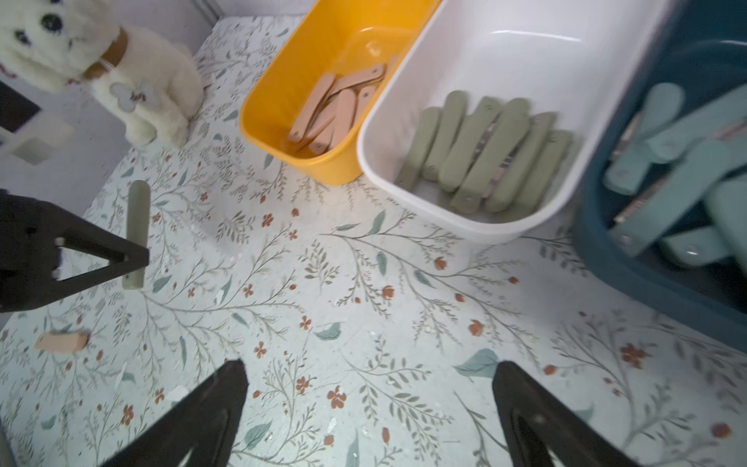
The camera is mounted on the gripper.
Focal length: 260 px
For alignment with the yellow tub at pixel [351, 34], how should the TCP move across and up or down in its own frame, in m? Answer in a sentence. The gripper should go 0.030 m to the left and 0.152 m up.
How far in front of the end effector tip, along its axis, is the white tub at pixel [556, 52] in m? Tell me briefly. The white tub at pixel [556, 52]: 0.251 m.
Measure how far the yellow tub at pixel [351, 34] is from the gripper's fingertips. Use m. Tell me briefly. The yellow tub at pixel [351, 34] is 0.415 m away.
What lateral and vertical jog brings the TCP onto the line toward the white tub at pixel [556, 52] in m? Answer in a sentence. 0.187 m to the right and 0.119 m up should do it.
